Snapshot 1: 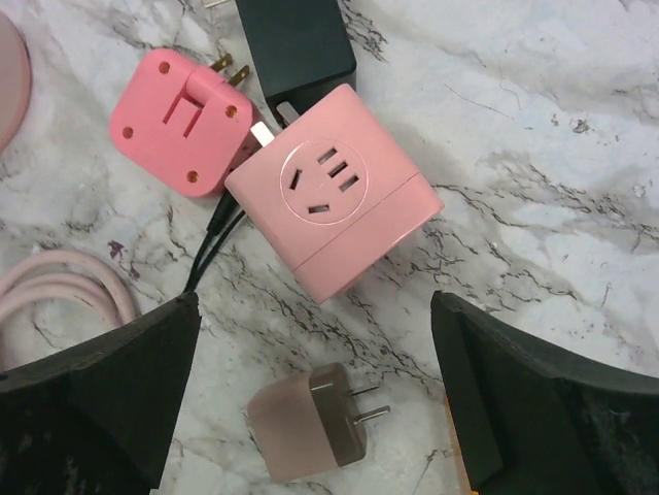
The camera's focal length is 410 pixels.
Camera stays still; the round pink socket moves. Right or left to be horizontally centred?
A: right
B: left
A
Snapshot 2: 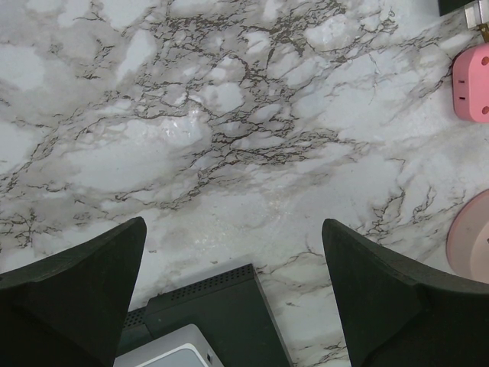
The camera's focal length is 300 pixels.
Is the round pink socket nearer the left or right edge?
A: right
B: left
A
